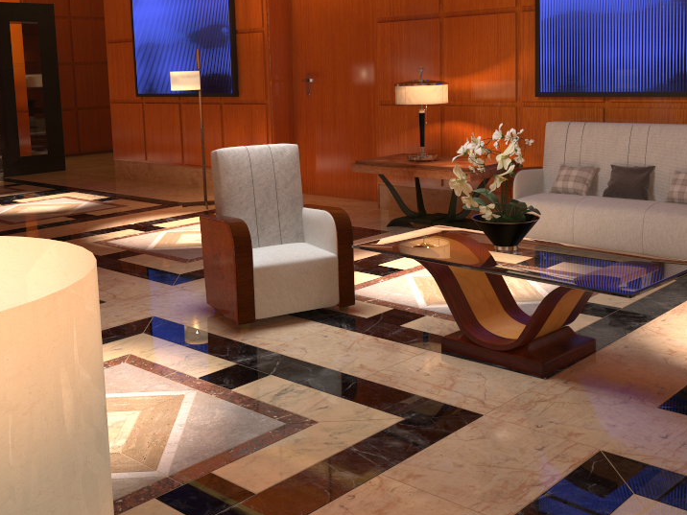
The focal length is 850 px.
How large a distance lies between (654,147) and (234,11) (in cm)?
517

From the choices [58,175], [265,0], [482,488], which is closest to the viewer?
[482,488]

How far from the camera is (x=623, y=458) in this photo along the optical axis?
3.12 meters

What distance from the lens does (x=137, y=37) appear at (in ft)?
35.1

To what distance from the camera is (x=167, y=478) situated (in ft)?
10.1

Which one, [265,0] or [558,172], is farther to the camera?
[265,0]

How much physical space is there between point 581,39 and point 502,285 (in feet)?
9.98

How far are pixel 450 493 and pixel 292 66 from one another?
7.28 metres

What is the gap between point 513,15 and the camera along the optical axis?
7084 millimetres

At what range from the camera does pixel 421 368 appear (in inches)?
160

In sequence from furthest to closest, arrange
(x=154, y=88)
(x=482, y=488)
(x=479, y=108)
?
(x=154, y=88), (x=479, y=108), (x=482, y=488)

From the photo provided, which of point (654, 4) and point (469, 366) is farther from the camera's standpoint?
point (654, 4)

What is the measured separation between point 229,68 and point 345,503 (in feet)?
24.5

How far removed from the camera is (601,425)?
3.40m

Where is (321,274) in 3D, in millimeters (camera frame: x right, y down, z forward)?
(-123, 96, 4864)

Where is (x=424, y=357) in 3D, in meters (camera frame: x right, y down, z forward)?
(0.40, 0.48, 4.22)

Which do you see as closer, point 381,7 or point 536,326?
point 536,326

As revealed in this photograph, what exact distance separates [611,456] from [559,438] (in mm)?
213

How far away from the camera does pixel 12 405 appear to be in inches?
21.3

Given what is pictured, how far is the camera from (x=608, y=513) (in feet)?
9.05

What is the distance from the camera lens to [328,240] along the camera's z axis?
495 cm

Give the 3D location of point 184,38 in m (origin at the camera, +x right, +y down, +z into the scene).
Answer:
(-1.92, -2.63, 10.06)

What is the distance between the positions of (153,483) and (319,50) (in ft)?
22.6
